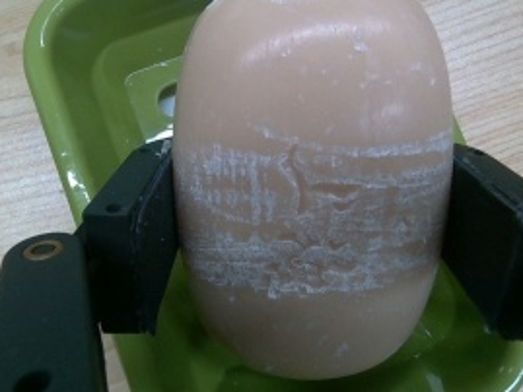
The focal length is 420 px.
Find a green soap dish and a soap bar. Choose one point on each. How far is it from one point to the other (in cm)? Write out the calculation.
Green soap dish: pixel (111, 24), depth: about 10.7 cm
Soap bar: pixel (312, 119), depth: about 6.4 cm
Offset in the image plane: about 5.4 cm
Depth offset = 10.7 - 6.4 = 4.3 cm
Straight-line distance = sqrt(offset in the image plane^2 + depth offset^2) = sqrt(5.4^2 + 4.3^2) = 6.9 cm
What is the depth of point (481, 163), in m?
0.08
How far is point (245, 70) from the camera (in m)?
0.07
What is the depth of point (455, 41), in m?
0.14
